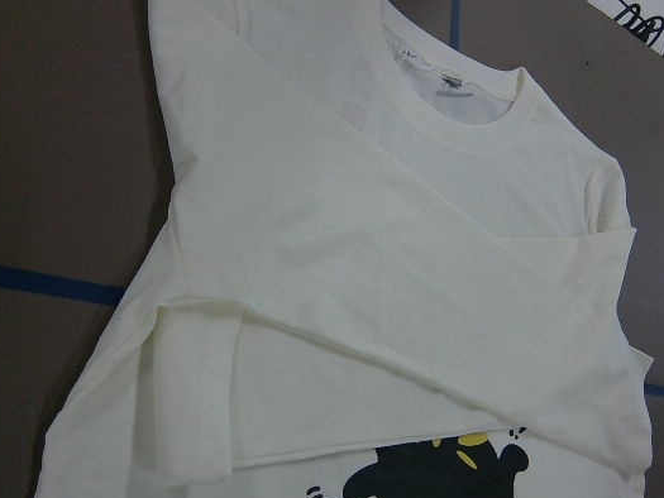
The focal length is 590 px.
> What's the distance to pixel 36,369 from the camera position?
27.7cm.
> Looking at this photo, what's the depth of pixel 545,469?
44.7cm.
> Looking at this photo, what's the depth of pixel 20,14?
30.7cm.
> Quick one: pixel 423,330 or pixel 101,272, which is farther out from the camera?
Pixel 423,330.
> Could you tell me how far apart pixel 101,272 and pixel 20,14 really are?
13.8cm.
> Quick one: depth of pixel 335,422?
35.6cm.
